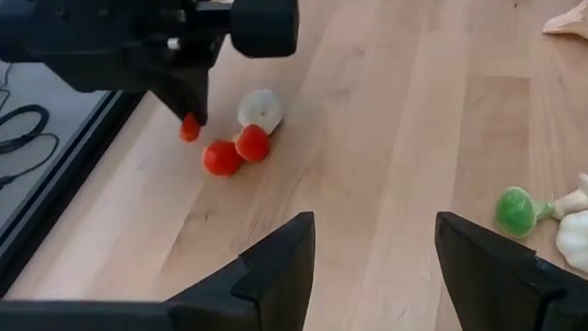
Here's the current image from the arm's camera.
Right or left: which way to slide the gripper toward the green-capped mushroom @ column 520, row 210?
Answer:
right
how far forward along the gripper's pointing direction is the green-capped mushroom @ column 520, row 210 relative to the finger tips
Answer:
3.6 inches
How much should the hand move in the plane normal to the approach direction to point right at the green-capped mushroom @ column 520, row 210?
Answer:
right: 3.7 inches, down: 1.4 inches
